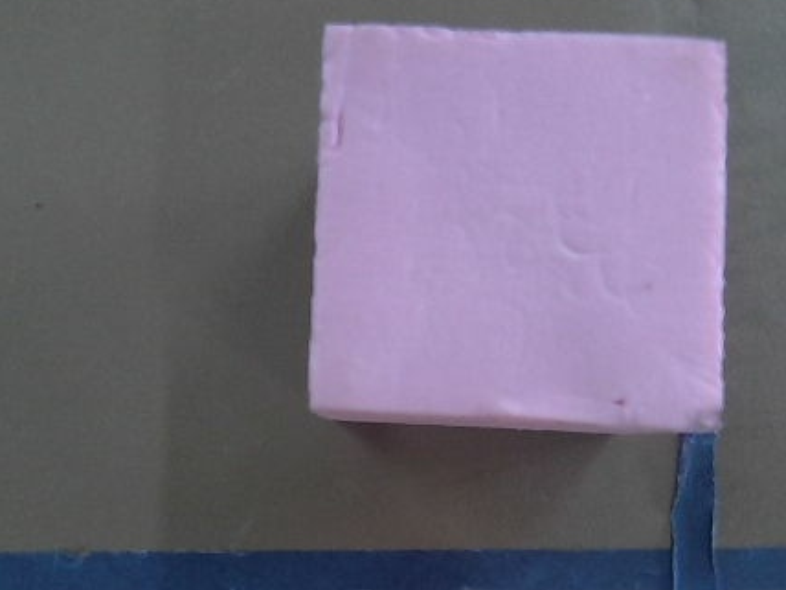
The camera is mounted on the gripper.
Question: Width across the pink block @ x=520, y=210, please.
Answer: 6.1 cm

